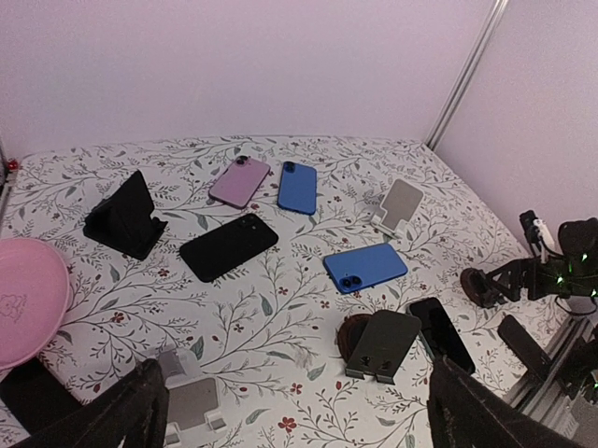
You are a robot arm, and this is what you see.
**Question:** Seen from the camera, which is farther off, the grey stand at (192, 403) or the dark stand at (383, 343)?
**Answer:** The dark stand.

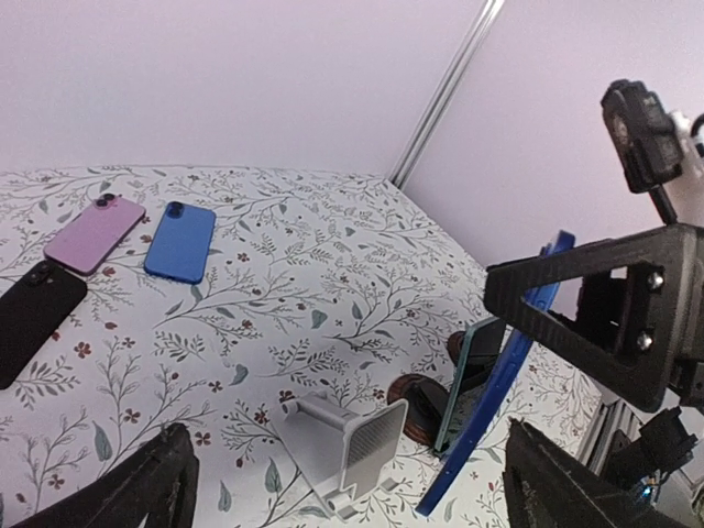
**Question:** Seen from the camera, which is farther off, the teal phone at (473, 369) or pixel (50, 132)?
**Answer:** Pixel (50, 132).

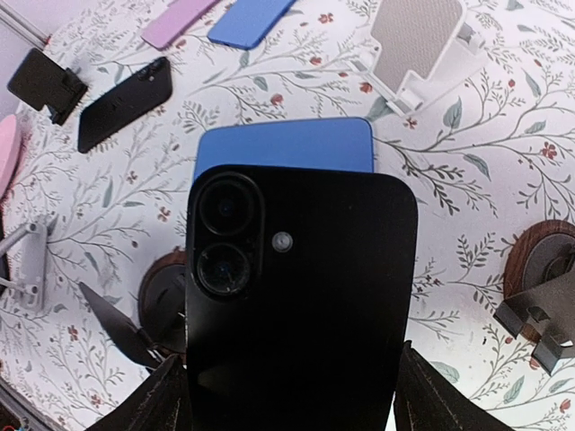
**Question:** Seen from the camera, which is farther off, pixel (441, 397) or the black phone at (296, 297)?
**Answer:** The black phone at (296, 297).

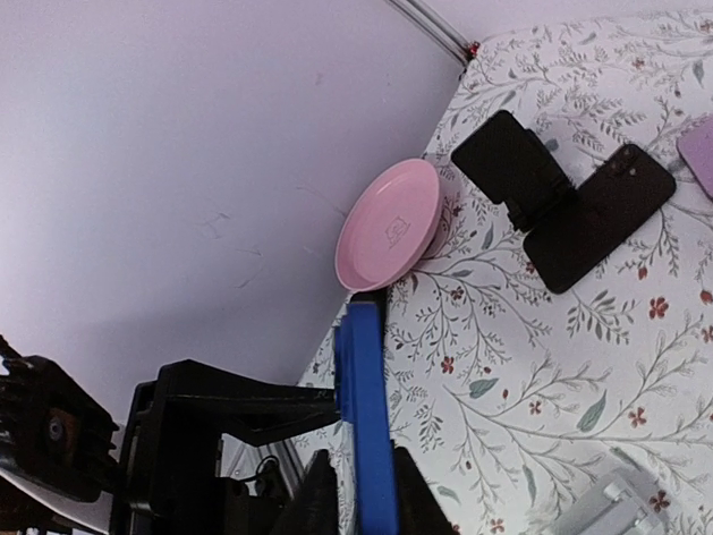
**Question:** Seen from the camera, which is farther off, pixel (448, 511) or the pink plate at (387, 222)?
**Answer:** The pink plate at (387, 222).

